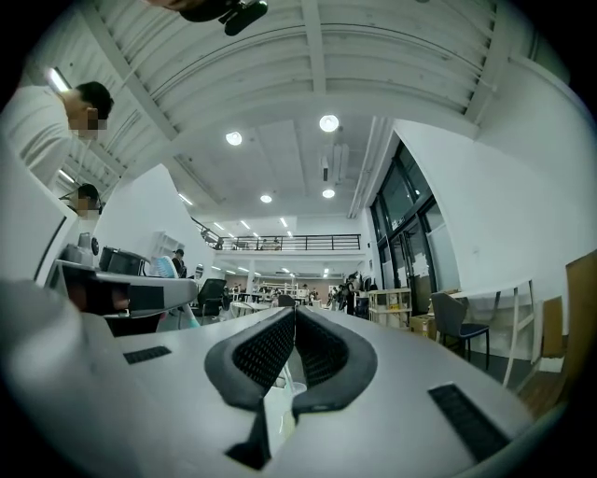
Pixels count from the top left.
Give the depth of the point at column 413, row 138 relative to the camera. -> 6.3 ft
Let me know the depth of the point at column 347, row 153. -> 13.1 ft
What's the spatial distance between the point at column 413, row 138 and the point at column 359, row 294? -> 13.0 ft
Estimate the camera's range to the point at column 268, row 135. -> 12.7 ft
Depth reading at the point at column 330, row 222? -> 21.0 ft
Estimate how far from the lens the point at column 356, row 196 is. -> 16.7 ft
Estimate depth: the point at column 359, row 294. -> 12.0 ft
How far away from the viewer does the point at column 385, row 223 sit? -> 13.7 ft
